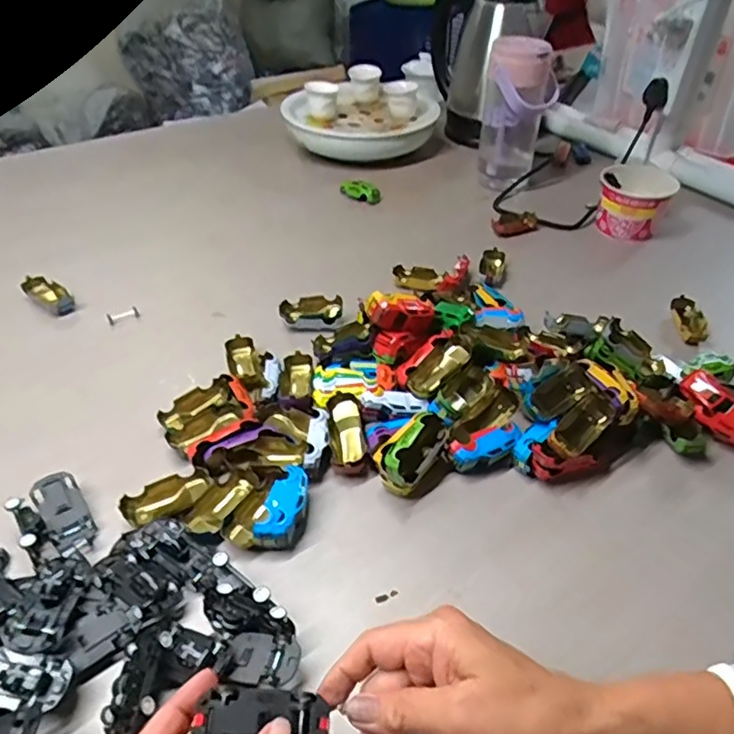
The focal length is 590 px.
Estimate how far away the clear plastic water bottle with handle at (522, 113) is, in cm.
81.0
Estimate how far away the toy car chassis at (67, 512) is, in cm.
43.4
